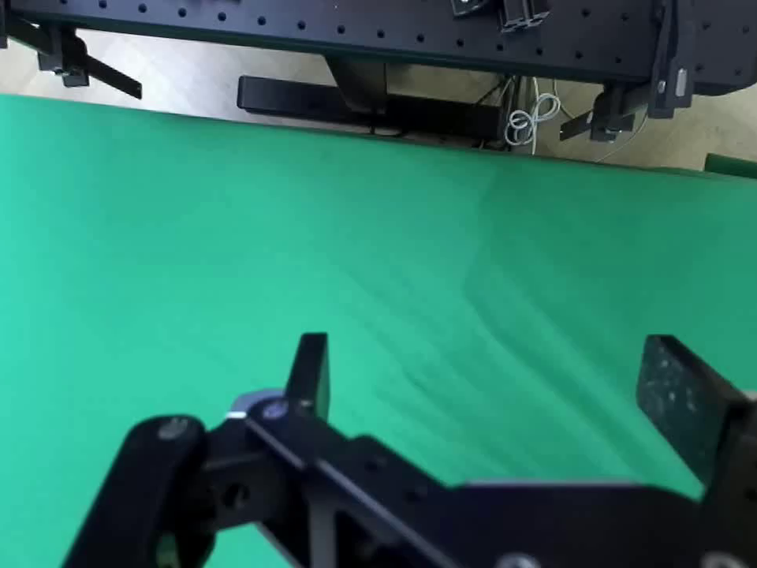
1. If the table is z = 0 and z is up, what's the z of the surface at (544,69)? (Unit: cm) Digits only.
11.0
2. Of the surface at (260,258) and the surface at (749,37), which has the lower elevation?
surface at (260,258)
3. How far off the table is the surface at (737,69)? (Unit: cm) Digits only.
12.6
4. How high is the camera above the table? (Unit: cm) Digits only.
60.4
